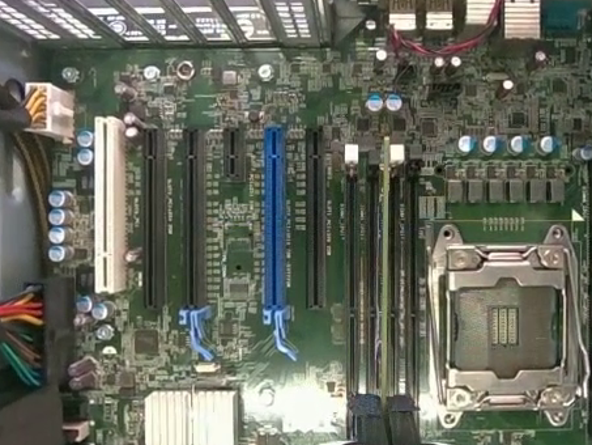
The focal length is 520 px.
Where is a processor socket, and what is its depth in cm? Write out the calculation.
Location: (507, 347)
Edge pixels: (508, 245), (509, 409)
Apparent size = √((509 - 508)² + (409 - 245)²) = 164 px
Physical size ≈ 8.2 cm
Distance from the camera = focal length · physical size / apparent size = 520 · 8.2 / 164 = 26.0 cm
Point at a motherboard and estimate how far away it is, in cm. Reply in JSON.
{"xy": [310, 229], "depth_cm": 26.1}
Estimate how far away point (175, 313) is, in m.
0.262
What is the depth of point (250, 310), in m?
0.262
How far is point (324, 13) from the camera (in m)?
0.225
